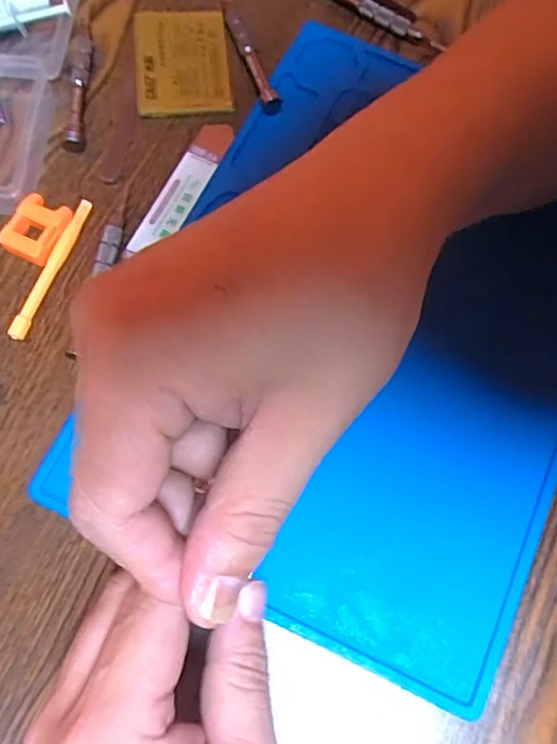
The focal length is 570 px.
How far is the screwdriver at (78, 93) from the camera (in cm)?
33.4
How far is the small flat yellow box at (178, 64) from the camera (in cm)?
34.5
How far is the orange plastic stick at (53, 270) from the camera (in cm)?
30.3
